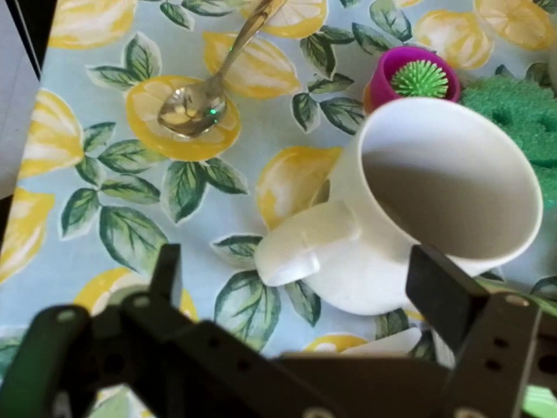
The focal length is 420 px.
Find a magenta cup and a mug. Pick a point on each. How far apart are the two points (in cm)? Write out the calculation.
Magenta cup: at (382, 81), depth ≈ 29.2 cm
Mug: at (354, 279), depth ≈ 20.9 cm
Offset in the image plane ≈ 13.1 cm
Depth offset = 29.2 − 20.9 = 8.3 cm
Distance = √(offset in the image plane² + depth offset²) = √(13.1² + 8.3²) = 15.5 cm
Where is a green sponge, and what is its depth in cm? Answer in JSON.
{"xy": [534, 121], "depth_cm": 28.7}
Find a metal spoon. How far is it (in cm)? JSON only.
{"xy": [195, 107], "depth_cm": 27.4}
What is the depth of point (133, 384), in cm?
11.5
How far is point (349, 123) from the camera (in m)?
0.313
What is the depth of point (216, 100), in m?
0.285
